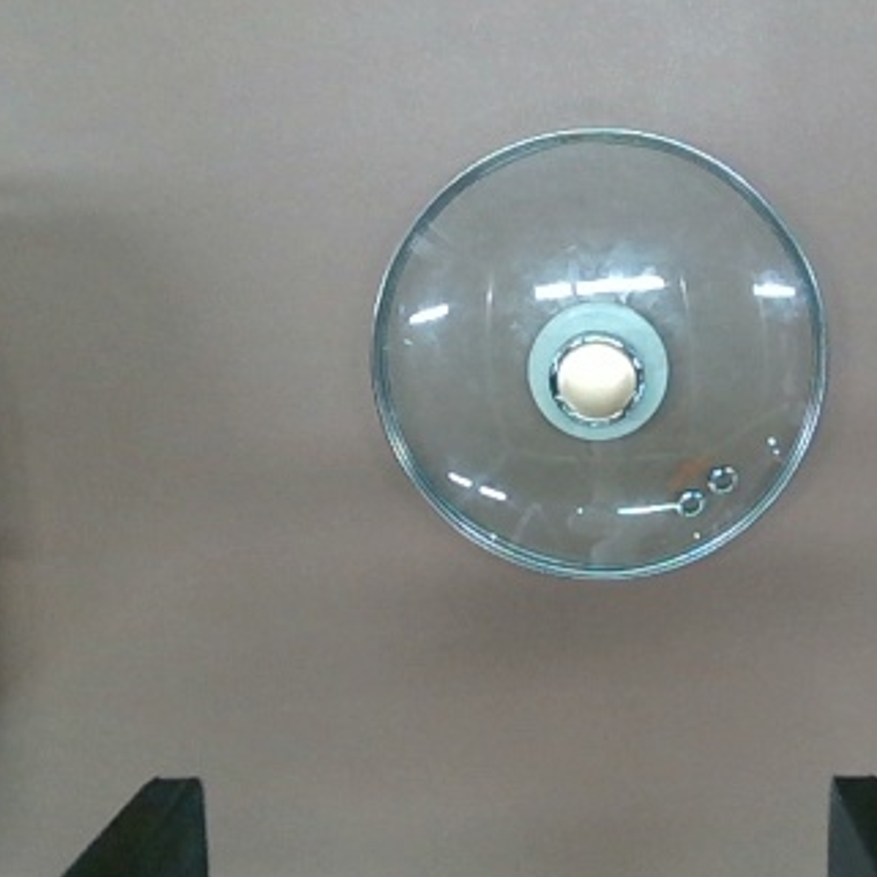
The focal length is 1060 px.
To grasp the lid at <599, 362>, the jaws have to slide right.
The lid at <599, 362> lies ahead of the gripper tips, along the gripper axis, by 0.353 m.
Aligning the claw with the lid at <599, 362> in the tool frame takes 0.015 m right and 0.051 m up.
